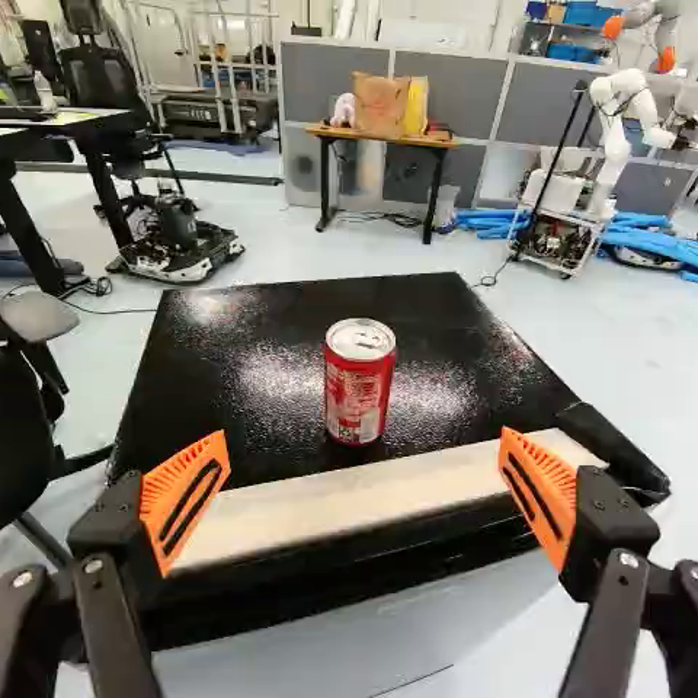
- Okay, the fridge versus the red can: which one's closer to the camera?
= red can
- Verify: width of the red can > 32 mm?
= yes
- Okay, and how long is the red can, in millimetres? Leave out the unit.
= 110
